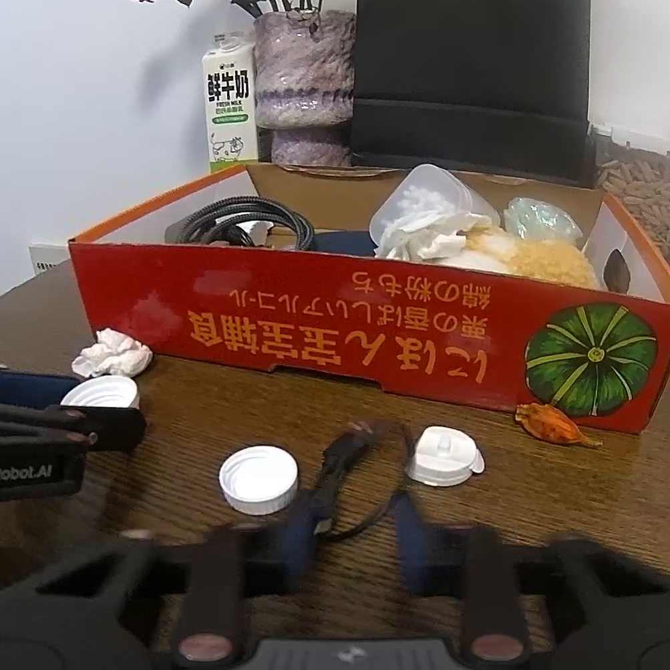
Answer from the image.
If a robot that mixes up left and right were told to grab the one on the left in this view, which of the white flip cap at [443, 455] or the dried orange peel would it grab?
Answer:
the dried orange peel
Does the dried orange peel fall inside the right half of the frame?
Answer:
yes
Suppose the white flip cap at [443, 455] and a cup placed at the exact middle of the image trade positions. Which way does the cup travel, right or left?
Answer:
right
